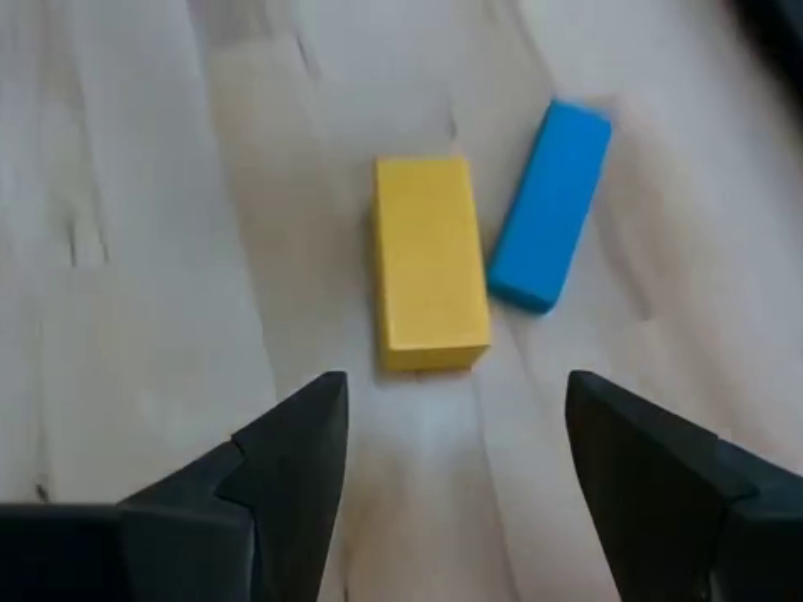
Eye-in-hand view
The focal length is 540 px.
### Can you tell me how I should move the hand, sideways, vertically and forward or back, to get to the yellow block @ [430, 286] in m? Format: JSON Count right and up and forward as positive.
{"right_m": -0.005, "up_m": 0.006, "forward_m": 0.053}

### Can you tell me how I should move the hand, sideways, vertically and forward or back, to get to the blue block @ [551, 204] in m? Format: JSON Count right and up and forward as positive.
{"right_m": 0.037, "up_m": 0.023, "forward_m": 0.089}

